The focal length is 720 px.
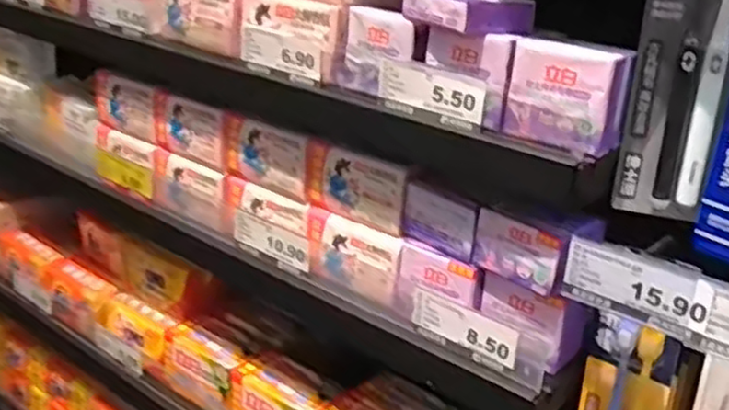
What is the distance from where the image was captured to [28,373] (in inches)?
41.35

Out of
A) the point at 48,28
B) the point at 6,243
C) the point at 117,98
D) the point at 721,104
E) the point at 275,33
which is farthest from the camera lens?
the point at 6,243

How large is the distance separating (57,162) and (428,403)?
51.6cm

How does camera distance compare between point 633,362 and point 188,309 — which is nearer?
point 633,362

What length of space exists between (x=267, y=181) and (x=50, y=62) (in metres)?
0.384

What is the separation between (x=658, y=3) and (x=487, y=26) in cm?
10.9

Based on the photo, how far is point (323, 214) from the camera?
0.628m

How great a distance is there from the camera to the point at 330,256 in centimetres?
62.1

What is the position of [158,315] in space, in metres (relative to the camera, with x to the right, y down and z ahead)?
(-0.237, 0.128, 0.866)

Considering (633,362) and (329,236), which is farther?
(329,236)

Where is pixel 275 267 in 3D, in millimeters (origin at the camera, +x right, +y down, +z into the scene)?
(-79, 56, 661)

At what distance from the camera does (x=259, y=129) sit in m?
0.648

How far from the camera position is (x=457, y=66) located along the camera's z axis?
0.494 meters

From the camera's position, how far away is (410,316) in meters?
0.576

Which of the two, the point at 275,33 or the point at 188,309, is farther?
the point at 188,309

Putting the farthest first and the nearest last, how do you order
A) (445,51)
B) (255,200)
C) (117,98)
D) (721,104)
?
(117,98)
(255,200)
(445,51)
(721,104)

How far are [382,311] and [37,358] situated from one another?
25.41 inches

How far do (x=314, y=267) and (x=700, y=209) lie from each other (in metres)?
0.319

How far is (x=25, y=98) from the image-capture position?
2.940ft

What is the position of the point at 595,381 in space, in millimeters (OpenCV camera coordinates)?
(175, 133, 543)

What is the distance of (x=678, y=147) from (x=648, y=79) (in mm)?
49

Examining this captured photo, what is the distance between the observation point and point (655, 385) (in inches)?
20.18

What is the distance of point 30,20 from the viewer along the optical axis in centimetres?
83.0
